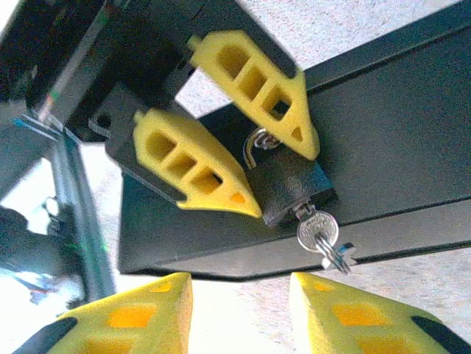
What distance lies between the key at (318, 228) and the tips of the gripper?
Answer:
Approximately 1.6 inches.
